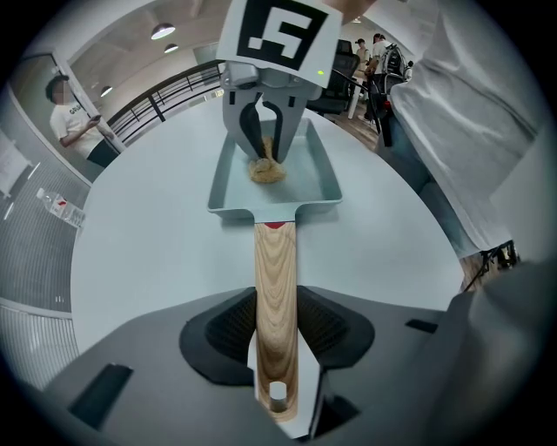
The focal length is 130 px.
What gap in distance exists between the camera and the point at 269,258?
11.4cm

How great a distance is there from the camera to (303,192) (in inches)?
7.37

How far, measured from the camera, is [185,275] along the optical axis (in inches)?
5.68

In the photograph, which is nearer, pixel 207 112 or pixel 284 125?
pixel 284 125

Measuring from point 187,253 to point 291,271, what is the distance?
14.1cm

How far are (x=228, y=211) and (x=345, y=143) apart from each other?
28.8 centimetres

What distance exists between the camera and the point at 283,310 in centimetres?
10.0

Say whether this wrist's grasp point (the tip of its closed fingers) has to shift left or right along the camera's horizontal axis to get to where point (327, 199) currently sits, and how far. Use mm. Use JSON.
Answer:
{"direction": "right", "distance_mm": 65}

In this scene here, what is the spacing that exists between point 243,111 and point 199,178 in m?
0.146

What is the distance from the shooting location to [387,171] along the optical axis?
209 mm

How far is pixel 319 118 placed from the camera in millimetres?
299

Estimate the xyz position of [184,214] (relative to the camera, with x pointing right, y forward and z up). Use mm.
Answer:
(-143, 184, 15)

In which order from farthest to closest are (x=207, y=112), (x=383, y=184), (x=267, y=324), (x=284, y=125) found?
(x=207, y=112), (x=383, y=184), (x=284, y=125), (x=267, y=324)

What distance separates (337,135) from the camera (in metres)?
0.259

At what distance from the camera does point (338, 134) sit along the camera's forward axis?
260 millimetres

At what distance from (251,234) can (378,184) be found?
234 millimetres

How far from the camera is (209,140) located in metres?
0.274

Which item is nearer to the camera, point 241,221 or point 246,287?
point 246,287

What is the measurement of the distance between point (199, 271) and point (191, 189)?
0.479ft

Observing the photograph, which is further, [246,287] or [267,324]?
[246,287]

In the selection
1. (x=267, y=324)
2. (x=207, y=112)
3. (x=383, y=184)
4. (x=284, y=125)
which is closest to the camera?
(x=267, y=324)

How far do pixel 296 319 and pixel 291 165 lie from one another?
8.60 inches

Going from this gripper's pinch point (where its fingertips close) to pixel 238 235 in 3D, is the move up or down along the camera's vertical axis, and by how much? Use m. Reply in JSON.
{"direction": "up", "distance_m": 0.039}

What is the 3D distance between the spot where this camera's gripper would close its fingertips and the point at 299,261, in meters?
0.046

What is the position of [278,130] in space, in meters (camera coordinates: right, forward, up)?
(0.005, 0.145, 0.120)

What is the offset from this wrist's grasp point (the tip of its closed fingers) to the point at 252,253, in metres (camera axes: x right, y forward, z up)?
(-0.035, 0.044, 0.019)

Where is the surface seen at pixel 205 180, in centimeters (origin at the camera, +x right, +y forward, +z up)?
(-12.4, 21.2, 7.8)
